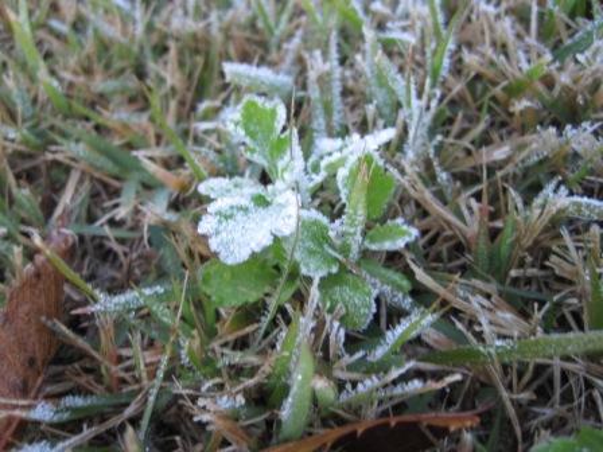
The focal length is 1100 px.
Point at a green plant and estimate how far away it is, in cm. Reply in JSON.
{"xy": [300, 214], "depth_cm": 24.6}
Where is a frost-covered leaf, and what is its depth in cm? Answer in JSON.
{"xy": [354, 210], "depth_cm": 24.2}
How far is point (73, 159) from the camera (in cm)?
28.7
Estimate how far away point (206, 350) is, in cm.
24.5
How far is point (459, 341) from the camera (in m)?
0.243
